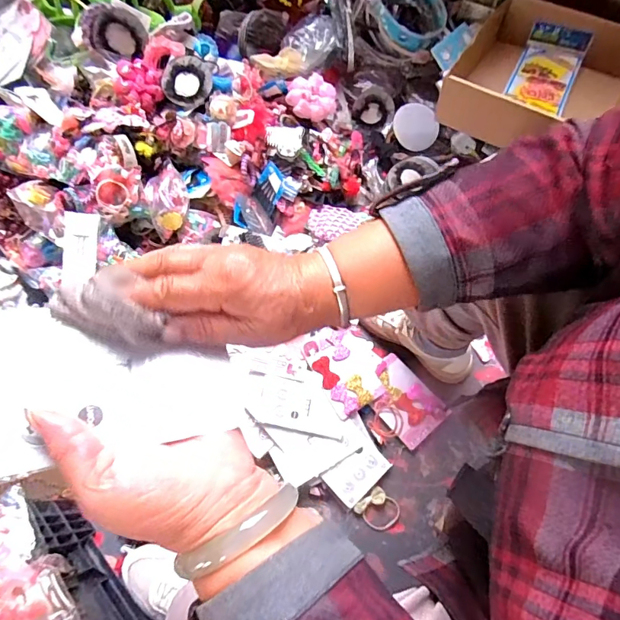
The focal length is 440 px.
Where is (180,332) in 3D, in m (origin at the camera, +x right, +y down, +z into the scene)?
(-0.079, 0.014, 0.268)

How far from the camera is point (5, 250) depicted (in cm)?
78.0

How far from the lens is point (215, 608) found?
216mm

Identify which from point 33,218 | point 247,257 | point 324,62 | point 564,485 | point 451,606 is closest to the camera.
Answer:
point 564,485

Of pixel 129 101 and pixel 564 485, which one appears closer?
pixel 564 485

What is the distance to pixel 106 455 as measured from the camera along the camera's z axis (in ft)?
0.74

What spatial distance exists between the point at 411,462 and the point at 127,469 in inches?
23.95

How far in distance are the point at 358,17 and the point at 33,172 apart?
71.1cm

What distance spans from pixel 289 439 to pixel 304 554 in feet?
1.58

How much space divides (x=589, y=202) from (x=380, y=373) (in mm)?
528

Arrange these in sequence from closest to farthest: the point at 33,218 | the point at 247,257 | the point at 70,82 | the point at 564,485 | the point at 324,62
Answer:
the point at 564,485 → the point at 247,257 → the point at 33,218 → the point at 70,82 → the point at 324,62

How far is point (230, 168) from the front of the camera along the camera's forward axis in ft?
2.76

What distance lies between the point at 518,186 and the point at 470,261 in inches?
2.23

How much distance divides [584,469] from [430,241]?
0.15 m

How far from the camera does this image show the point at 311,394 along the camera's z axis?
729 millimetres

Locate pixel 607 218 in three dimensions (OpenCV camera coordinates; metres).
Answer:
(0.183, -0.056, 0.272)

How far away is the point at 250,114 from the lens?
0.84 m

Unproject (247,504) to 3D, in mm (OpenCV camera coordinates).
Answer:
(-34, 106, 240)

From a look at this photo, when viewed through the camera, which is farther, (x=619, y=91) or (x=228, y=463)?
(x=619, y=91)

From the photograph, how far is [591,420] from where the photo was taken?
21.8 cm

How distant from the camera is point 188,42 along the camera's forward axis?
900mm

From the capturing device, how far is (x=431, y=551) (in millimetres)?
392

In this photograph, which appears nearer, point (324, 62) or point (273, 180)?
point (273, 180)
